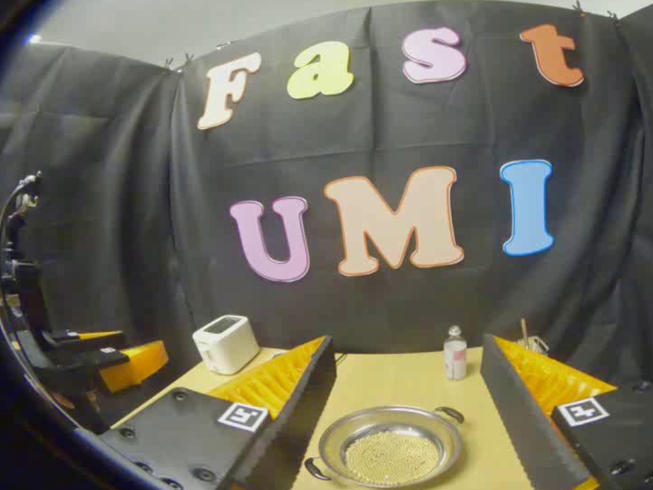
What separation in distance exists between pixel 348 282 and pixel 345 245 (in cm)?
13.3

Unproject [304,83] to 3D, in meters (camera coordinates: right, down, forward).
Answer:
(-0.102, -0.546, 0.765)

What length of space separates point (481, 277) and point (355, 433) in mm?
600

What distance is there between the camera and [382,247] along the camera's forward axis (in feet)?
2.666

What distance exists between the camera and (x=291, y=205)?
2.860 ft

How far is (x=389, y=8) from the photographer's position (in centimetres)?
61.5

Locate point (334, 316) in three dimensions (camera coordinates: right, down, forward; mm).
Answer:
(16, 264, 932)

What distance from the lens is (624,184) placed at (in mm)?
522

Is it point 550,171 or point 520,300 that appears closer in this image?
point 550,171

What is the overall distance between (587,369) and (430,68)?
1341 millimetres

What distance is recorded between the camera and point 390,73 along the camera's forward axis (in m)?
0.676

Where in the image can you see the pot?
[389, 447]

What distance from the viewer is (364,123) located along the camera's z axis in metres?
0.739

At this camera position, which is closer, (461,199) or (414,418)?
(414,418)

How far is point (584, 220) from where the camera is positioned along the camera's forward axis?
0.589 metres

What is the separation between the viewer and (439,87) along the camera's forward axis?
2.112 ft

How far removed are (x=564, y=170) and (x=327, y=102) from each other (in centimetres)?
73.6

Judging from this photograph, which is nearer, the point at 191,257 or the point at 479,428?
the point at 479,428
